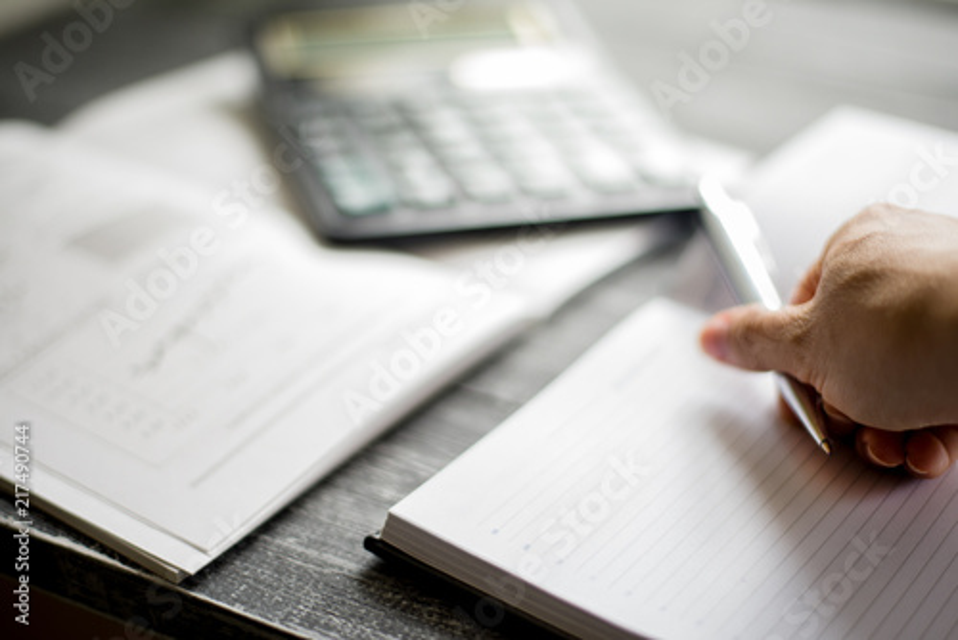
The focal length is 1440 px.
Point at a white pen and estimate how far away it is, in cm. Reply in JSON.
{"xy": [753, 284], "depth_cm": 48.6}
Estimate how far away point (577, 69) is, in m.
0.665
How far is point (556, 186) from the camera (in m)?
0.577
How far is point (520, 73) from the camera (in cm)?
66.2
